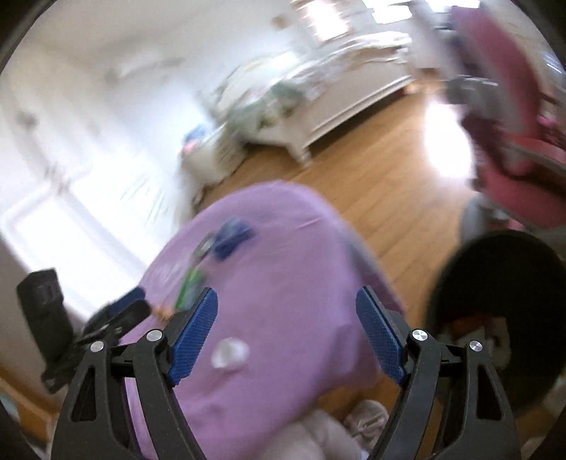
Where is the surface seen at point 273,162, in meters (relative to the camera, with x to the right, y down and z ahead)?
(-0.110, -0.771, 2.182)

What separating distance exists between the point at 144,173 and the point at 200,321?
6.490ft

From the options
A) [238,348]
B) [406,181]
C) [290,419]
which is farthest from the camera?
[406,181]

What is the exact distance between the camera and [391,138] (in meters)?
1.391

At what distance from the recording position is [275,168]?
2.038 metres

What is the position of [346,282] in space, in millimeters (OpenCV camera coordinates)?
(65, 48, 218)

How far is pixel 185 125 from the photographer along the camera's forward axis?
2.547m

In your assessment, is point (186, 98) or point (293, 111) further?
point (186, 98)

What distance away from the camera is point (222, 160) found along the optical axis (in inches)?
100.50

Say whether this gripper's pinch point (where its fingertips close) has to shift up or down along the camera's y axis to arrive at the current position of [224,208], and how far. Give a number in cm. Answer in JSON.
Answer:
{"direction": "up", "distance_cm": 10.4}

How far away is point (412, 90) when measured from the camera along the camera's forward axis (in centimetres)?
182.2

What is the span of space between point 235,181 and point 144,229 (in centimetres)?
148.2

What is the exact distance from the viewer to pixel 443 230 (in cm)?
75.2

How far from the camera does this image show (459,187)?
82.1 cm

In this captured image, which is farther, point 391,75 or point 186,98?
point 186,98

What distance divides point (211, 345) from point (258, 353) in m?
0.080

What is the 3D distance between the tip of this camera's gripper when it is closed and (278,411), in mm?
124

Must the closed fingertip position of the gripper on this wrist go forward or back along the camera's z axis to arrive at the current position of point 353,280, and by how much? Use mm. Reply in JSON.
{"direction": "forward", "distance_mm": 93}

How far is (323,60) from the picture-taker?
1.339m

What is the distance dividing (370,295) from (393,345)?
0.035m

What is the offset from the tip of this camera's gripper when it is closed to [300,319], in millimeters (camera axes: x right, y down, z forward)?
(15, 46, 79)

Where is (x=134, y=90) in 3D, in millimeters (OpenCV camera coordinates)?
(-1945, -1910, 1873)

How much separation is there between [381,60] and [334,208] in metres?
1.697

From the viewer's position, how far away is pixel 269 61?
276.0cm

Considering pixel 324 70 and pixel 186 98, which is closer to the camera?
pixel 324 70

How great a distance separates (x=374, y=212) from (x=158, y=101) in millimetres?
2981

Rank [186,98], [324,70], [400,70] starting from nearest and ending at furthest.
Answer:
[324,70] < [400,70] < [186,98]
